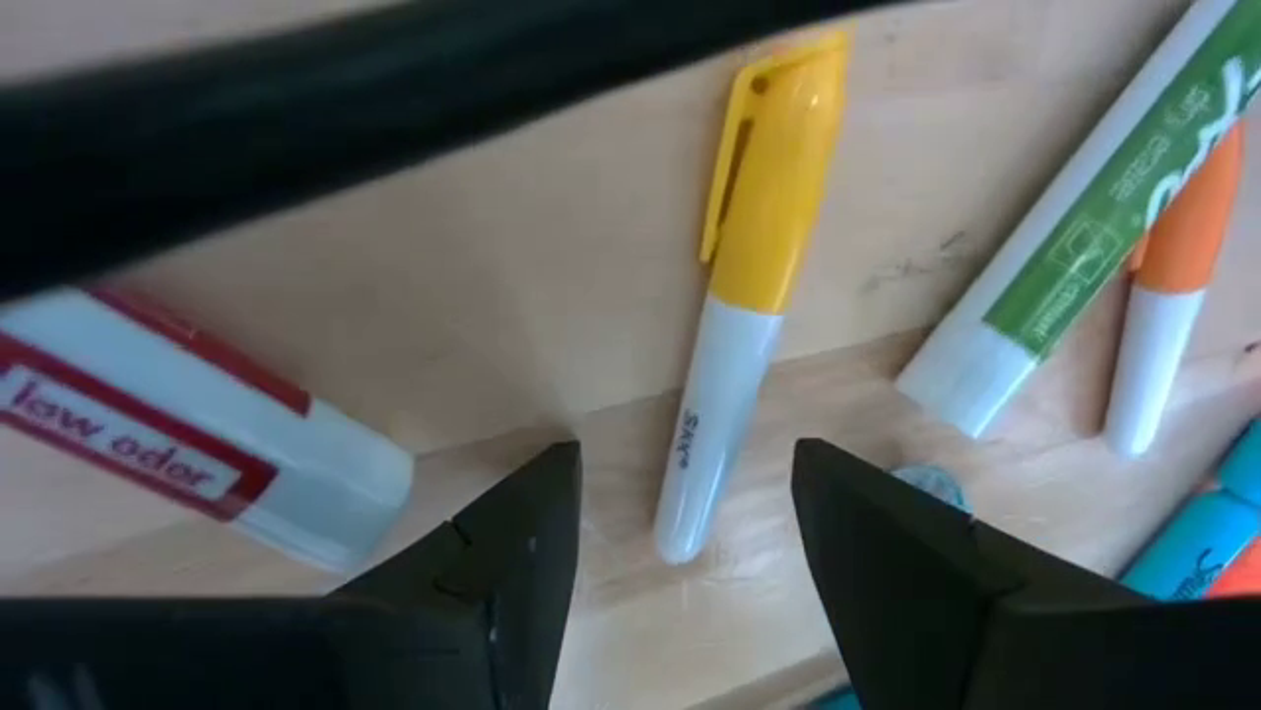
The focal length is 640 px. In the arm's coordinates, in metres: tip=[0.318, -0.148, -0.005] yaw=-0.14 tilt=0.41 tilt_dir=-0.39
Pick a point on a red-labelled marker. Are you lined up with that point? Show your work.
Red-labelled marker: at (178, 434)
Where the gripper would land: (693, 473)
Error right in the picture ≈ -0.068 m
Error up in the picture ≈ 0.026 m
Picture right, in the arm's axes = (cos(yaw), sin(yaw)) = (cos(-0.14), sin(-0.14)) = (0.990, -0.140)
Picture up, in the arm's axes = (-sin(yaw), cos(yaw)) = (0.140, 0.990)
Move = error right × picture right + error up × picture up = -0.068 × (0.990, -0.140) + 0.026 × (0.140, 0.990) = (-0.064, 0.035) m
Goal = tip + move = (0.318, -0.148) + (-0.064, 0.035) = (0.254, -0.113) m
Length of the move = √((-0.064)² + 0.035²) = 0.073 m
Lined up (within 0.02 m)? 0.073 ≥ 0.02, so no
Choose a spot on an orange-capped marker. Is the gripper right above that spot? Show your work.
Orange-capped marker: at (1173, 267)
Where the gripper would land: (693, 473)
Error right in the picture ≈ 0.107 m
Error up in the picture ≈ 0.025 m
Picture right, in the arm's axes = (cos(yaw), sin(yaw)) = (cos(-0.14), sin(-0.14)) = (0.990, -0.140)
Picture up, in the arm's axes = (-sin(yaw), cos(yaw)) = (0.140, 0.990)
Move = error right × picture right + error up × picture up = 0.107 × (0.990, -0.140) + 0.025 × (0.140, 0.990) = (0.109, 0.010) m
Goal = tip + move = (0.318, -0.148) + (0.109, 0.010) = (0.427, -0.138) m
Length of the move = √(0.109² + 0.010²) = 0.109 m
Lined up (within 0.02 m)? 0.109 ≥ 0.02, so no
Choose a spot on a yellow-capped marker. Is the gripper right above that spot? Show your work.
Yellow-capped marker: at (739, 296)
Where the gripper would land: (693, 473)
Error right in the picture ≈ 0.006 m
Error up in the picture ≈ 0.032 m
Picture right, in the arm's axes = (cos(yaw), sin(yaw)) = (cos(-0.14), sin(-0.14)) = (0.990, -0.140)
Picture up, in the arm's axes = (-sin(yaw), cos(yaw)) = (0.140, 0.990)
Move = error right × picture right + error up × picture up = 0.006 × (0.990, -0.140) + 0.032 × (0.140, 0.990) = (0.010, 0.031) m
Goal = tip + move = (0.318, -0.148) + (0.010, 0.031) = (0.328, -0.117) m
Length of the move = √(0.010² + 0.031²) = 0.033 m
Lined up (within 0.02 m)? 0.033 ≥ 0.02, so no
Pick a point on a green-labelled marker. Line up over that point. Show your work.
Green-labelled marker: at (1084, 235)
Where the gripper would land: (693, 473)
Error right in the picture ≈ 0.065 m
Error up in the picture ≈ 0.037 m
Picture right, in the arm's axes = (cos(yaw), sin(yaw)) = (cos(-0.14), sin(-0.14)) = (0.990, -0.140)
Picture up, in the arm's axes = (-sin(yaw), cos(yaw)) = (0.140, 0.990)
Move = error right × picture right + error up × picture up = 0.065 × (0.990, -0.140) + 0.037 × (0.140, 0.990) = (0.070, 0.028) m
Goal = tip + move = (0.318, -0.148) + (0.070, 0.028) = (0.388, -0.120) m
Length of the move = √(0.070² + 0.028²) = 0.075 m
Lined up before moving (within 0.02 m)? 0.075 ≥ 0.02, so no
